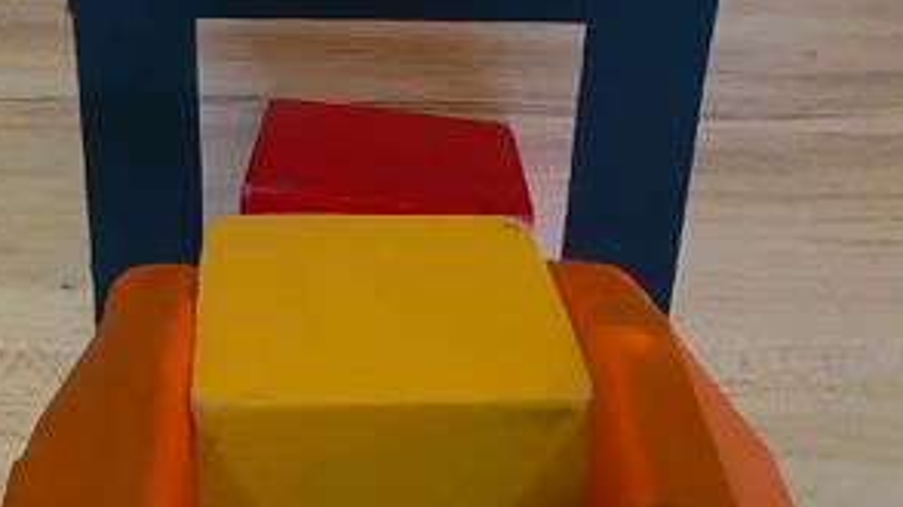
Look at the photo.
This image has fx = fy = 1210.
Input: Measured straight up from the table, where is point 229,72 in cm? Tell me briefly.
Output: It's 0.0 cm up.
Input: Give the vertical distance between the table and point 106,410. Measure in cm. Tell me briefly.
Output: It's 9.3 cm up.
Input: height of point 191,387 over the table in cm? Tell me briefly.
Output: Its height is 8.8 cm.
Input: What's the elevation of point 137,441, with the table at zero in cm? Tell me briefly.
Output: Its height is 9.8 cm.
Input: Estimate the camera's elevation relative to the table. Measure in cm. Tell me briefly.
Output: The camera is at 19.0 cm.
